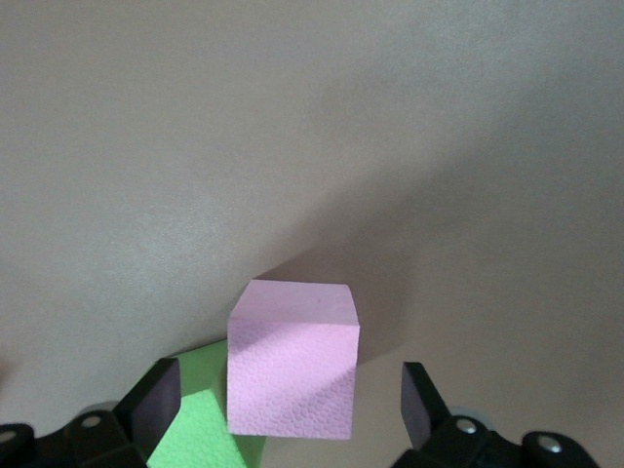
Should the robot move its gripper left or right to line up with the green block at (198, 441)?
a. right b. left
b
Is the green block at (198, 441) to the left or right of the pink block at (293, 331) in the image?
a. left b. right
a
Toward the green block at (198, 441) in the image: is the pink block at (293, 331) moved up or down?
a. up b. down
b
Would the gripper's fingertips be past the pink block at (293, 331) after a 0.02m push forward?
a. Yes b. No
a
